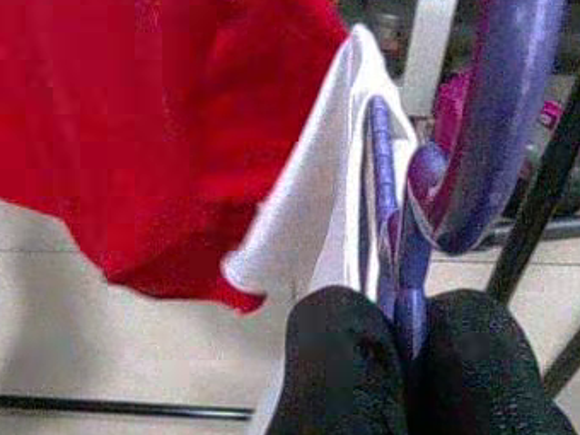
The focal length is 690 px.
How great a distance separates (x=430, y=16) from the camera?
1097mm

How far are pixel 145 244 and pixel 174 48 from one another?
155 millimetres

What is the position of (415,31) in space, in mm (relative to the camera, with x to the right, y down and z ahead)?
(204, -298, 1120)

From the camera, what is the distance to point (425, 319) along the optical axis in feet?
0.273

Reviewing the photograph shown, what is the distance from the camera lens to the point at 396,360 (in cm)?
7.7

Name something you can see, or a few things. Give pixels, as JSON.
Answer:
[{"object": "purple hanger", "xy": [505, 58]}]

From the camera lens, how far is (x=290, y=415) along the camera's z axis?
2.59 inches

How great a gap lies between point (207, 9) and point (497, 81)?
0.848 ft

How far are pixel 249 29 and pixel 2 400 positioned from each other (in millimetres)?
737

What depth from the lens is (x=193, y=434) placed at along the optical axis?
84.0cm

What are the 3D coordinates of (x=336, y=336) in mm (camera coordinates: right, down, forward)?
(5, 13, 75)

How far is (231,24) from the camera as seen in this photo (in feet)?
0.986

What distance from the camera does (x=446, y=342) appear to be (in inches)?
3.03

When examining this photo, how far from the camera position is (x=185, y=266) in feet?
1.484

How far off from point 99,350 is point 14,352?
0.361ft
